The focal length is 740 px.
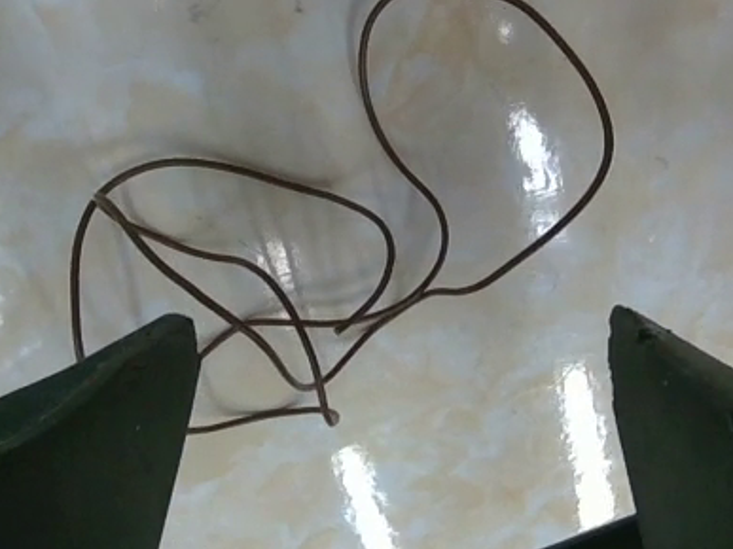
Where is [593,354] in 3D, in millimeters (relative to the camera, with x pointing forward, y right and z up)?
(227, 70, -25)

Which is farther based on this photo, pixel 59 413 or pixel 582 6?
pixel 582 6

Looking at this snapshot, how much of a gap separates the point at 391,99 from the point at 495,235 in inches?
1.93

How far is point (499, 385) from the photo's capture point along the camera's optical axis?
0.225 metres

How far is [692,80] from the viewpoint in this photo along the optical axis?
0.196m

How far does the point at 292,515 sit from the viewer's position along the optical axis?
230 mm

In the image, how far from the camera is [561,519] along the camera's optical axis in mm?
252

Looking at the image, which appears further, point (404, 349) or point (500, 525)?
point (500, 525)

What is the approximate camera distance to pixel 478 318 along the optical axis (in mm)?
214

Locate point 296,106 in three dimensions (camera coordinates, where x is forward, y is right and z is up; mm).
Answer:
(180, -17, 41)

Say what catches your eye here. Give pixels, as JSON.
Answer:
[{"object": "thin dark brown cable", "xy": [413, 182]}]

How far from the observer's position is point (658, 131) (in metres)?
0.201

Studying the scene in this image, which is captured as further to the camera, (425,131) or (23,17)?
(425,131)

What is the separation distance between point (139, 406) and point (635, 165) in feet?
0.489

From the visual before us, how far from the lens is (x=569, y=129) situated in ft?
0.642

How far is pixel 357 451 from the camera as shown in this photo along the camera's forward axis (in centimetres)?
22.5
